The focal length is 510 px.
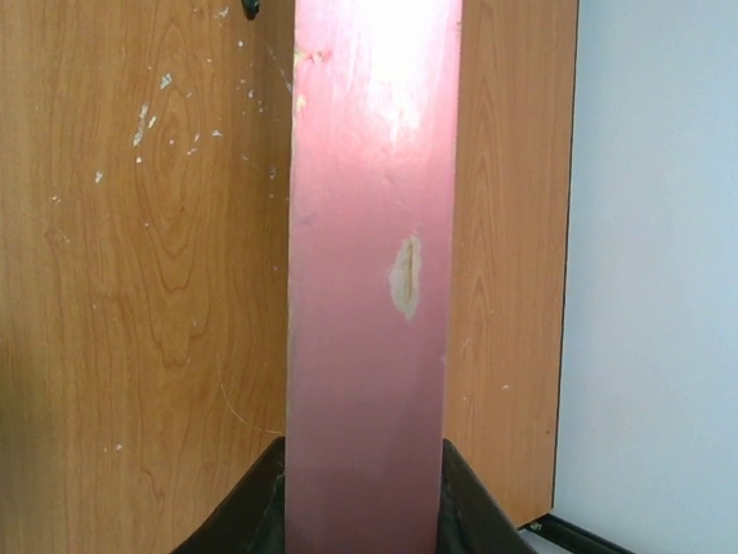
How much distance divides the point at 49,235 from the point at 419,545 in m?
0.358

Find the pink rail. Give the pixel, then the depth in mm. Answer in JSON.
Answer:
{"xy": [367, 260], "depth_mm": 71}

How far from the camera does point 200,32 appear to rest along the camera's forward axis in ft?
1.311

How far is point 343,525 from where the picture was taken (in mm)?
73

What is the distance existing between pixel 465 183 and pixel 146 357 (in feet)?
1.316

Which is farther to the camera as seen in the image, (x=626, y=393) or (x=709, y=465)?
(x=626, y=393)

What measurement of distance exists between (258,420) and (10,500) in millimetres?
188

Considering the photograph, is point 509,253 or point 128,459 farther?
point 509,253

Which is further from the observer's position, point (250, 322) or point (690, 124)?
point (690, 124)

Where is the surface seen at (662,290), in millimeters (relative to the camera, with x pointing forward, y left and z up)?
(671, -387, -18)

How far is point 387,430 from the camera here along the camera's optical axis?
0.073 metres

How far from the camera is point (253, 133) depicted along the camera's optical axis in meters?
0.432

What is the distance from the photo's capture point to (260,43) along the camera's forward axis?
1.419 ft

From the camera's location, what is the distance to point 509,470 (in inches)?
27.20

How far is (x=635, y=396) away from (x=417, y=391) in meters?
0.735

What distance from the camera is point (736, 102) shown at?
609 mm

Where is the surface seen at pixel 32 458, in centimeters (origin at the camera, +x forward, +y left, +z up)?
(34.0, 23.5, -12.6)

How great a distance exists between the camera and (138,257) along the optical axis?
378 mm
